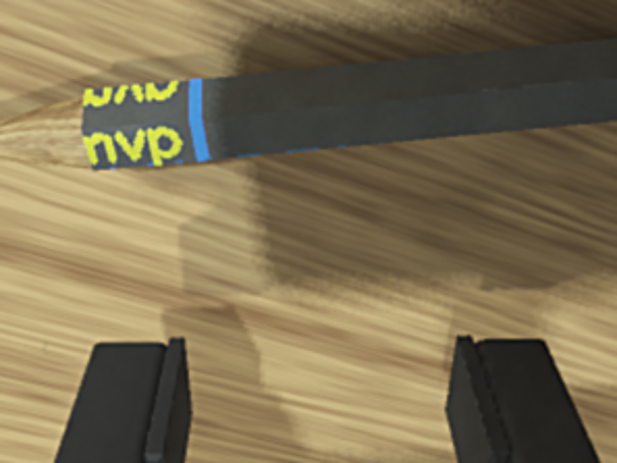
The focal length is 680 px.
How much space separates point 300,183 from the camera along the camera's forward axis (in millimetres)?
93

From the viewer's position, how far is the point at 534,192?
96 millimetres

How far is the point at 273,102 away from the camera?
0.076 meters

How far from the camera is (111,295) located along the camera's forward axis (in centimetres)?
10.4

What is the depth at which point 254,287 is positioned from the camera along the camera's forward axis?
0.104m

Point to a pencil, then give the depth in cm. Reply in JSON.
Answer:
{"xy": [485, 92], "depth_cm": 7.5}

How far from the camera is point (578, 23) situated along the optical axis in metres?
0.081
